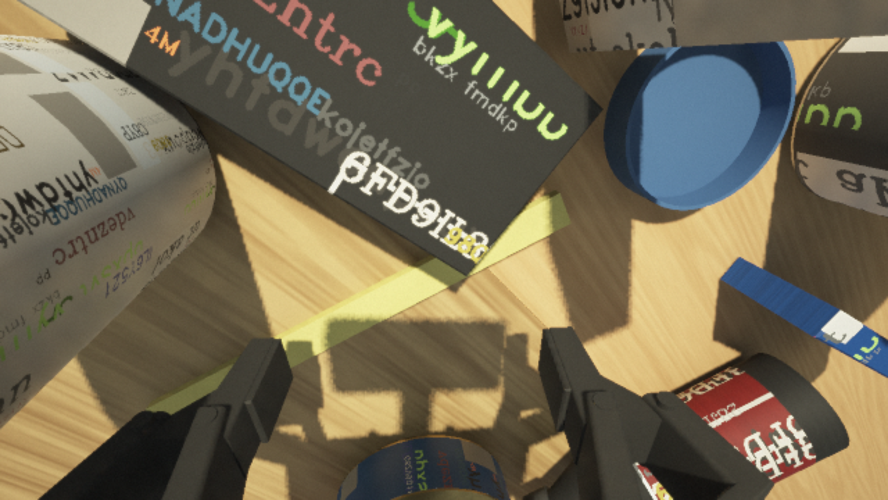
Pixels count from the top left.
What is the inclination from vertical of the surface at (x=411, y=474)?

0 deg

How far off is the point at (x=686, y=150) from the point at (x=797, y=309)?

7.3 cm

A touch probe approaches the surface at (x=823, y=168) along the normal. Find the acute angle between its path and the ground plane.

0 deg

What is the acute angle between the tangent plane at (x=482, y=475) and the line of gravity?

0 deg

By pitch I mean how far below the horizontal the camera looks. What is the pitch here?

63 deg

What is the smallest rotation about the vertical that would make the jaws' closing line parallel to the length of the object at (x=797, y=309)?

31 deg

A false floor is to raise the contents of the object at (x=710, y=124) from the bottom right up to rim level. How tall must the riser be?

1.1 cm

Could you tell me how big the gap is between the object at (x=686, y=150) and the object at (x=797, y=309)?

4.4 cm

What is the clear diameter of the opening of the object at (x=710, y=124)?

5.8 cm

